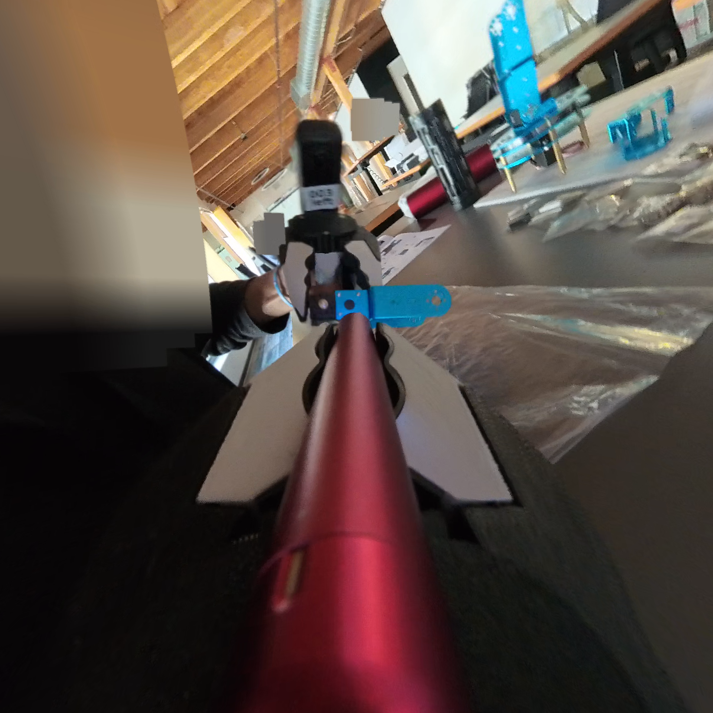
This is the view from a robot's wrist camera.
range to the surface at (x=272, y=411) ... 85 mm
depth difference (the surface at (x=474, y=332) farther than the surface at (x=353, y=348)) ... 172 mm
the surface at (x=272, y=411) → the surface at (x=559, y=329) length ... 220 mm
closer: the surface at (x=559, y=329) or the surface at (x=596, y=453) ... the surface at (x=596, y=453)
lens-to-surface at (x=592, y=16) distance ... 3293 mm
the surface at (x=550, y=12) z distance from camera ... 3597 mm
